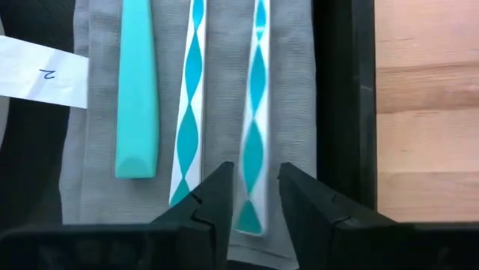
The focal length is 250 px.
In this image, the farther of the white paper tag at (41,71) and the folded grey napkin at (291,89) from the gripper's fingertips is the white paper tag.
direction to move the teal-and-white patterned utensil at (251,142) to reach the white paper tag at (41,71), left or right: left
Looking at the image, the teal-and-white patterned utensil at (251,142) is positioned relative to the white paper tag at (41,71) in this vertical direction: down.
